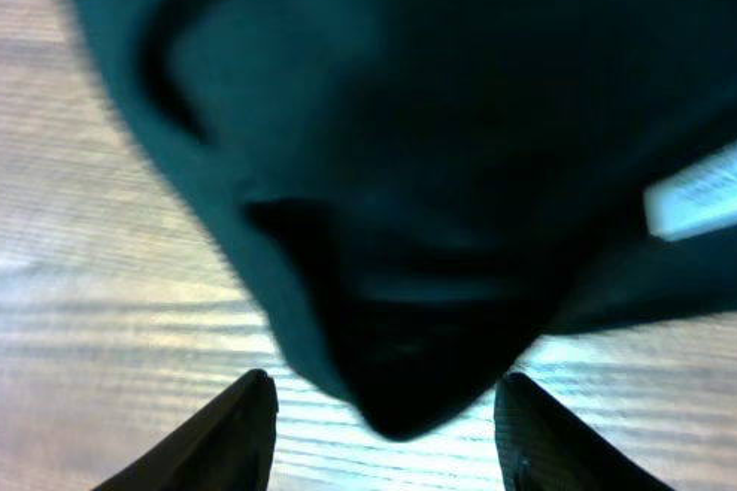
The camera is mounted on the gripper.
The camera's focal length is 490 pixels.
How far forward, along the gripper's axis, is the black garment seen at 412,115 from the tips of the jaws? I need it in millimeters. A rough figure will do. 85 millimeters
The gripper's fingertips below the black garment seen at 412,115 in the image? yes
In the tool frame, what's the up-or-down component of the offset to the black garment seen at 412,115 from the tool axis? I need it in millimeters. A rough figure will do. 37 millimeters up
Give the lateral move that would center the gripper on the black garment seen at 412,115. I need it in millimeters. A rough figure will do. 9 millimeters right
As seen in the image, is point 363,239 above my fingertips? yes
